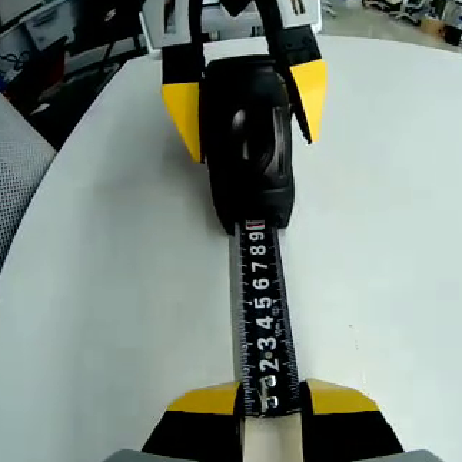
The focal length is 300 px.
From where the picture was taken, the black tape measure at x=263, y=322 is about 12.7cm away.
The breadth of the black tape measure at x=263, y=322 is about 2.2cm.
